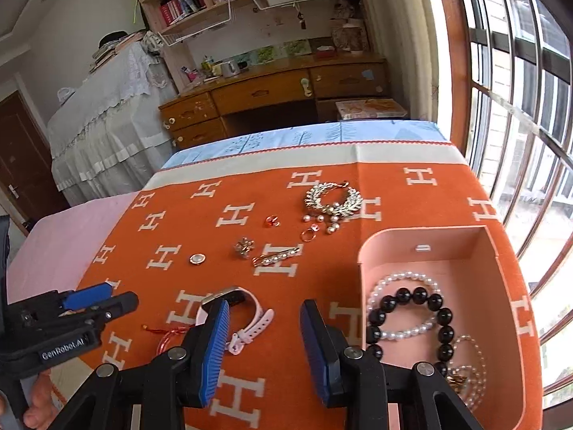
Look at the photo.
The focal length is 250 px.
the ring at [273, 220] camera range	304 millimeters
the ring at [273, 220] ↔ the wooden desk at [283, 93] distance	953 millimeters
